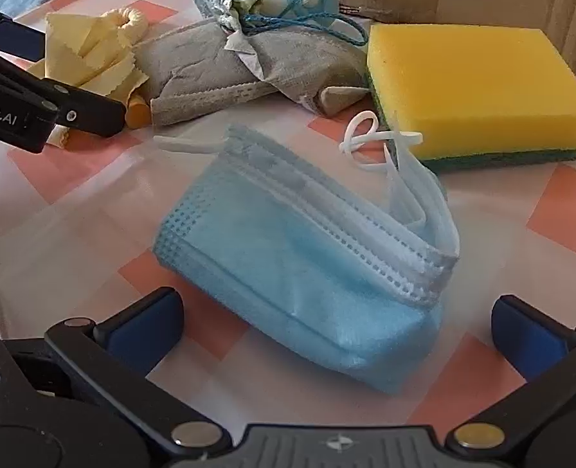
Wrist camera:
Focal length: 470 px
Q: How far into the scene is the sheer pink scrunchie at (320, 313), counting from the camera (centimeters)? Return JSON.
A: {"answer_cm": null}
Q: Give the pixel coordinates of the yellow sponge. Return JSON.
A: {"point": [474, 88]}
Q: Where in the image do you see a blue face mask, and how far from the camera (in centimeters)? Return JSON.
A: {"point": [312, 251], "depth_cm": 13.6}
